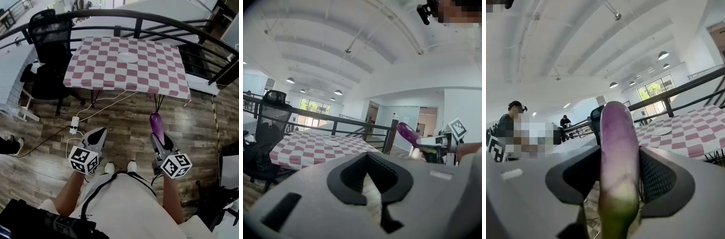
> Tell me the distance from the viewpoint to the point at (632, 70).
1: 33.17 m
2: 6.00 m
3: 18.76 m
4: 10.61 m
2
> Tell me the distance from the viewpoint to the point at (704, 109).
1: 0.42 m
2: 0.29 m
3: 0.90 m
4: 0.61 m
4
> Tell me the distance from the viewpoint to the point at (595, 20).
1: 2.08 m
2: 0.92 m
3: 1.38 m
4: 0.61 m
1
> Tell me the distance from the viewpoint to the point at (606, 23).
1: 1.23 m
2: 4.30 m
3: 0.66 m
4: 2.30 m
4
